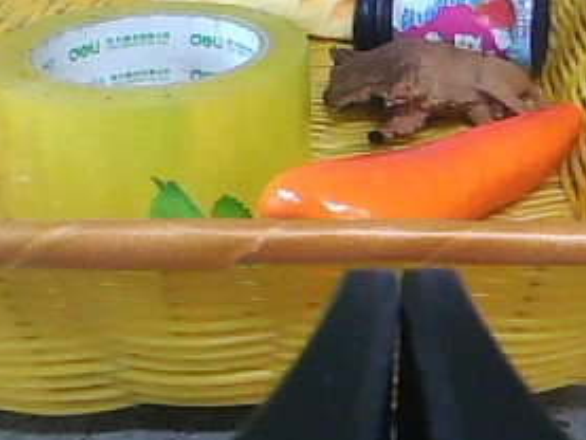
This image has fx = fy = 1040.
what is distance of point [392, 405] to the camera
9.1 cm
what is distance of point [83, 373] to the camera
25.4 cm
what is distance of point [491, 267] to the camera
21.4 cm
what is distance of point [500, 56] to the camera
41.7 cm
what is distance of point [7, 434] to the camera
28.6 cm
what is distance of point [432, 303] to the camera
10.4 cm
Point [147, 379] is less than 60 cm from camera, true?
yes
